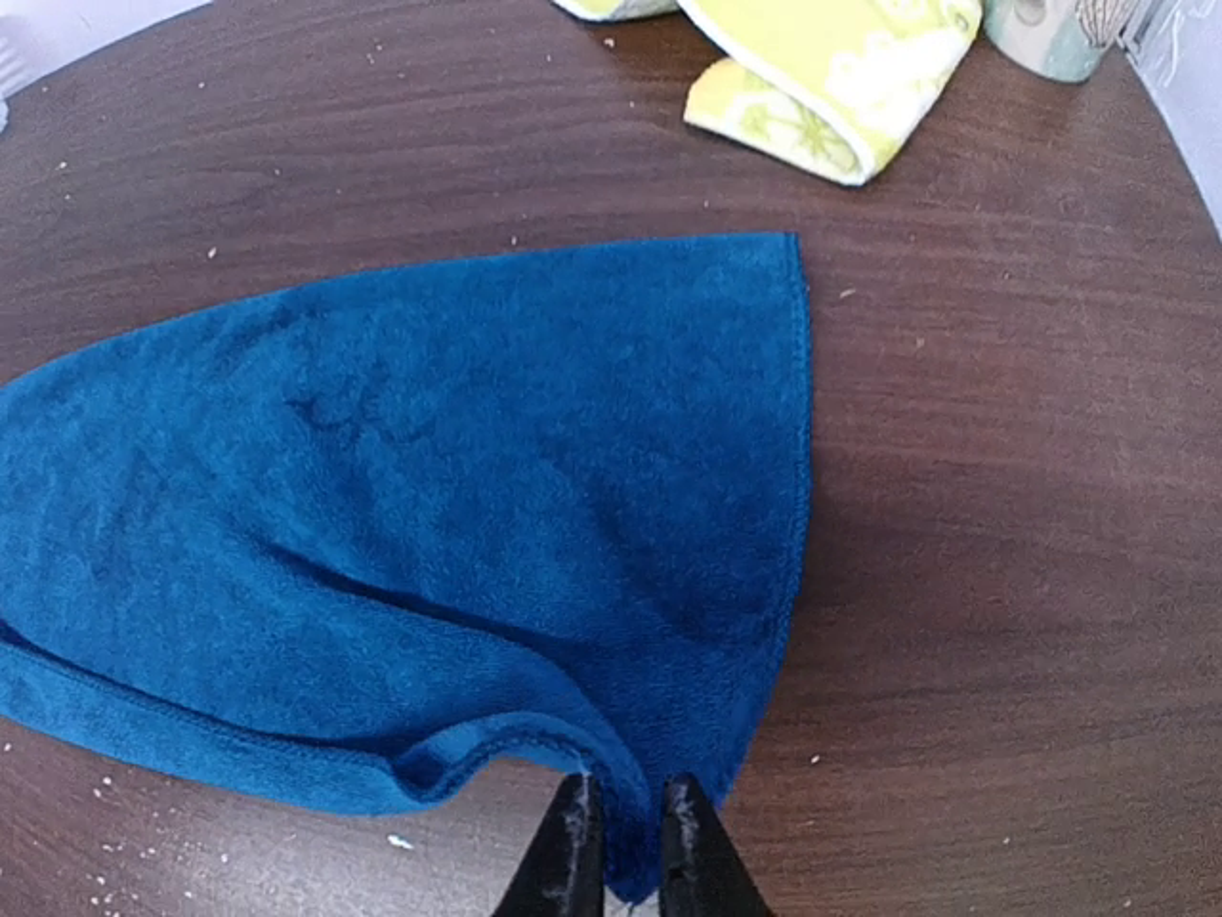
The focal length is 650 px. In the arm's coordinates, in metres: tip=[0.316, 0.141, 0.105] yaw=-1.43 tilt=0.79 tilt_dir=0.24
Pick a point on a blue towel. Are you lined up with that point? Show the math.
Blue towel: at (354, 539)
Going straight down, the gripper lands at: (660, 752)
Gap right in the image ≈ -0.103 m
Gap up in the image ≈ 0.066 m
Image right, in the arm's axes = (cos(yaw), sin(yaw)) = (cos(-1.43), sin(-1.43)) = (0.140, -0.990)
Image up, in the arm's axes = (-sin(yaw), cos(yaw)) = (0.990, 0.140)
Move = gap right · image right + gap up · image up = -0.103 · (0.140, -0.990) + 0.066 · (0.990, 0.140) = (0.051, 0.111) m
Goal = tip + move = (0.316, 0.141) + (0.051, 0.111) = (0.367, 0.252) m
Length of the move = √(0.051² + 0.111²) = 0.122 m
Lined up (within 0.02 m)? 0.122 ≥ 0.02, so no
